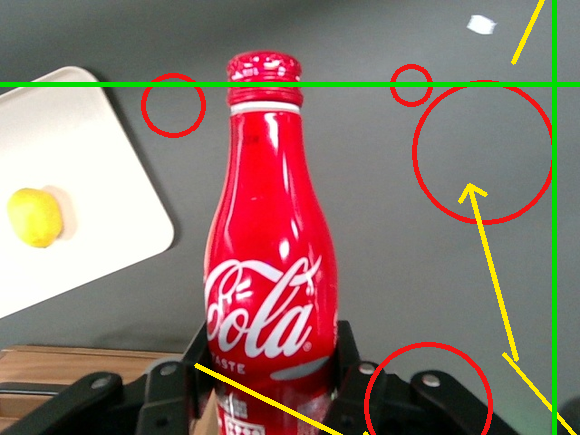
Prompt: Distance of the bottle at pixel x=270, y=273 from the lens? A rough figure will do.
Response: ~11 cm

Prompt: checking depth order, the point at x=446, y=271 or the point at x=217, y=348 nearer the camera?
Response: the point at x=217, y=348

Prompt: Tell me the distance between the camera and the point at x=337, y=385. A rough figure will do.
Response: ~13 cm

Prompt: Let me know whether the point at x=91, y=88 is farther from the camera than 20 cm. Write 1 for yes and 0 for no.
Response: 1

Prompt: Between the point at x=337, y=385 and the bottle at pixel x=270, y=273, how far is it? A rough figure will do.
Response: ~5 cm

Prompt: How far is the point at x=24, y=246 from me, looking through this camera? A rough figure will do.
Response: ~50 cm

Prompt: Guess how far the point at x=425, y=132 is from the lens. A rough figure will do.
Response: ~48 cm

